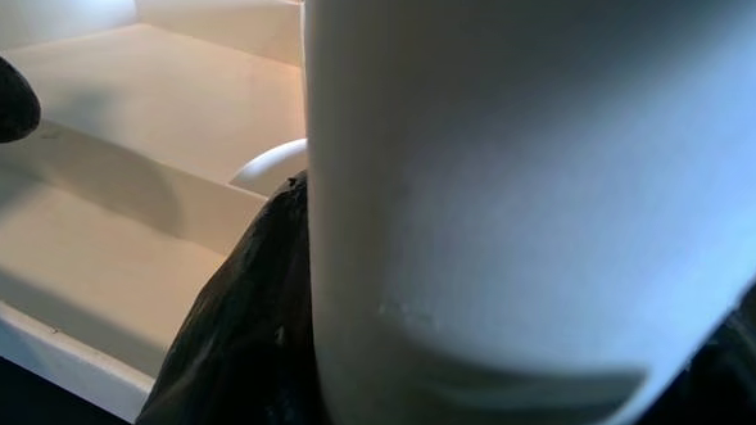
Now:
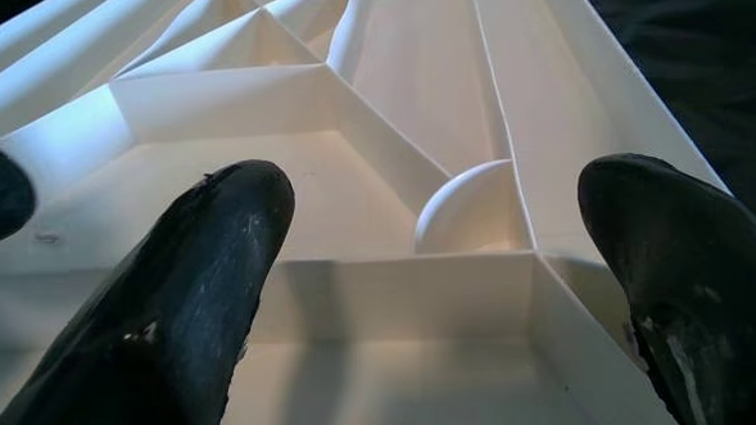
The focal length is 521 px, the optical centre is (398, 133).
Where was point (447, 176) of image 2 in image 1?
[291, 141]
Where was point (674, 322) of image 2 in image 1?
on the gripper
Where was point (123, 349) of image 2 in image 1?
on the gripper
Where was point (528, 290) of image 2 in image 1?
hidden
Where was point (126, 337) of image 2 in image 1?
on the gripper
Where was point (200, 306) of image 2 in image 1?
on the gripper
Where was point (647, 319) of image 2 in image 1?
on the gripper
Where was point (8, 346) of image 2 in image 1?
out of view
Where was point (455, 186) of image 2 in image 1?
[289, 151]
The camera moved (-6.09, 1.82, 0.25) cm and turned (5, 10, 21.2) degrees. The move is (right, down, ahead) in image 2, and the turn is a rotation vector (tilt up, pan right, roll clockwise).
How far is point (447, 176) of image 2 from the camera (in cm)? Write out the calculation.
Same point in image 1: (291, 141)
Lens distortion: small
With the camera's turn undone = (291, 141) rotated by (-5, -10, -21.2) degrees = (212, 245)
Parallax in x = 212 − 447 = -235 px
Pixels from centre = 212 − 398 = -186 px
Depth = (focal length × move right − pixels from centre × move ahead) / parallax = (521 × (-6.09) − (-186) × 0.25) / (-235) = (-3172.89 − (-46.5)) / (-235) = -3126.39 / (-235) = 13.3 cm
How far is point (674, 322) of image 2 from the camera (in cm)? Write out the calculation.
Same point in image 1: it moves with the camera, so can't triangulate
Depth by eye ≈ 6.9 cm
